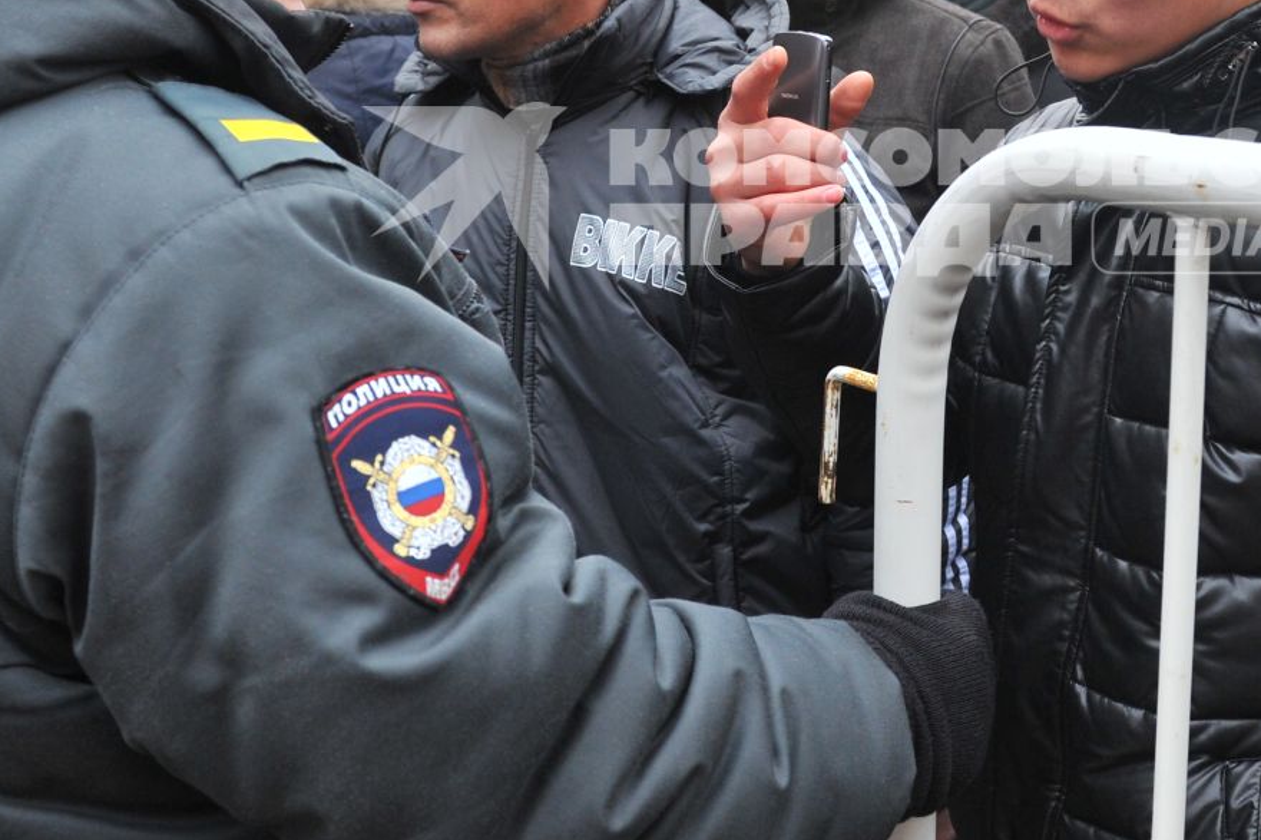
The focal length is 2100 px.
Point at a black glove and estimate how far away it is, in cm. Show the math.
Position in the image: (932, 684)
Endpoints: (909, 607), (962, 786)
Size in the image = sqrt((962 - 909)**2 + (786 - 607)**2) = 187 px
Real size ~ 9.9 cm
Depth = focal length * real size / size in the image = 2100 * 9.9 / 187 = 111.2 cm
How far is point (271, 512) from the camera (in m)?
0.93
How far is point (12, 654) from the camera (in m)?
0.99
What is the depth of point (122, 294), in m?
0.94
